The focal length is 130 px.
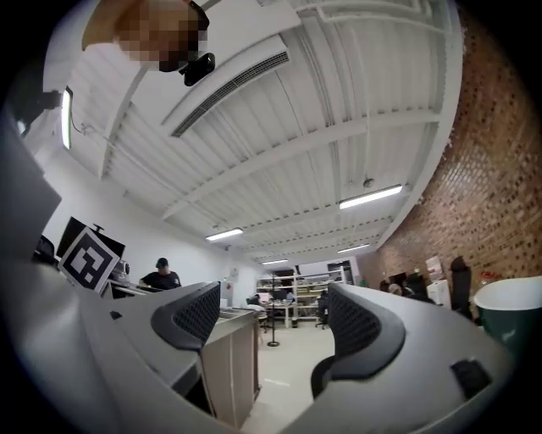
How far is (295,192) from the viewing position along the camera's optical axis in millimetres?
2416

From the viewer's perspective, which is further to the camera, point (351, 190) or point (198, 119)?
point (351, 190)

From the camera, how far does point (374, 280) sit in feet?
13.76

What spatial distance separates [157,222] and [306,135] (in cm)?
386.5

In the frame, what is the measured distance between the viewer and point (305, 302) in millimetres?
4458

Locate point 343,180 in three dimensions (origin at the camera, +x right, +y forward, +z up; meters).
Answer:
(1.289, 2.119, 0.705)

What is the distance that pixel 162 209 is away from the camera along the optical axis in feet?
8.91

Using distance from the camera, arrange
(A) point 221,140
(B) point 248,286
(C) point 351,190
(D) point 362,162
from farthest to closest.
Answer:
(B) point 248,286
(C) point 351,190
(D) point 362,162
(A) point 221,140

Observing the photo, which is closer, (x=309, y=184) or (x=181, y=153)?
(x=181, y=153)

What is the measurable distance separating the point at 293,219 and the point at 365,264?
4.37m

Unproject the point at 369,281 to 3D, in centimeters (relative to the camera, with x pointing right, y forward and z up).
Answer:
(408.6, 434.1, -263.1)

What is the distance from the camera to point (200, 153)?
1.61m

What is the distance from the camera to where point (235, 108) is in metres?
1.16

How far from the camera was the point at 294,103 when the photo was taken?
113.2cm

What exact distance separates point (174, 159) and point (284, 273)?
18.539 feet

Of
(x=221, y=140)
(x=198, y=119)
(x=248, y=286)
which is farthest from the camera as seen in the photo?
(x=248, y=286)

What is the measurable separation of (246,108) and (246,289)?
575.7 cm

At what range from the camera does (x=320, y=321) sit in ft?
12.03

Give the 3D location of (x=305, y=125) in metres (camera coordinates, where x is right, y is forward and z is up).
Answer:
(0.401, 1.354, 1.158)

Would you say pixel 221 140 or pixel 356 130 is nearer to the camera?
pixel 356 130

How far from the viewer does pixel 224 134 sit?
1.42 m

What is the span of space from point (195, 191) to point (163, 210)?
1.50m

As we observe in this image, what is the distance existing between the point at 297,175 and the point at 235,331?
210.0 centimetres
